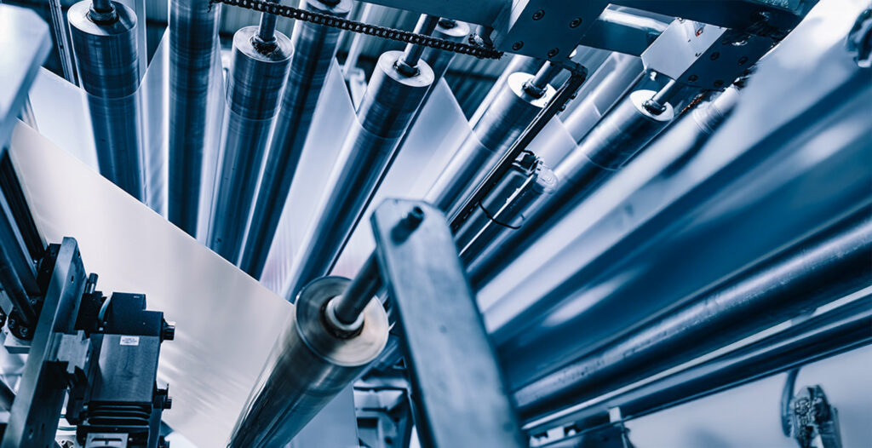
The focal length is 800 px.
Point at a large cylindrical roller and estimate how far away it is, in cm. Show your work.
Position in the image: (360, 164)
Endpoints: (292, 297), (418, 62)
Size in pixels = √((418 - 292)² + (297 - 62)²) = 267 px
Real size ≈ 65.0 cm
Depth = focal length · real size / size in pixels = 800 · 65.0 / 267 = 194.8 cm
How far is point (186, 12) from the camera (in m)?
1.58
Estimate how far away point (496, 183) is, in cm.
182.1
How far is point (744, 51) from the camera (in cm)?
149.0
